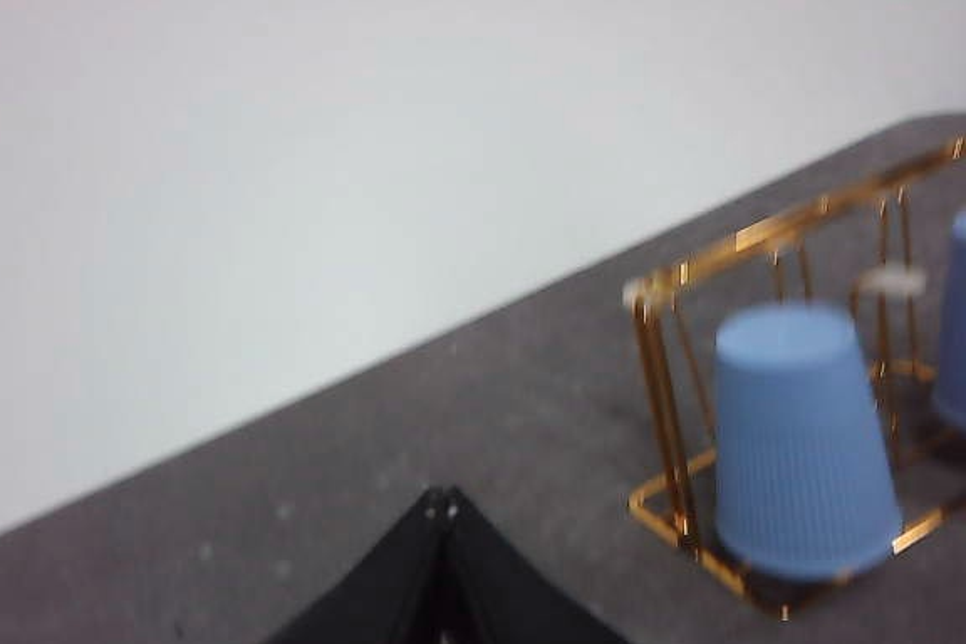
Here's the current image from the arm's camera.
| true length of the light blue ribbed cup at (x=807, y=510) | 124 mm. |
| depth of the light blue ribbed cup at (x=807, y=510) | 335 mm. |
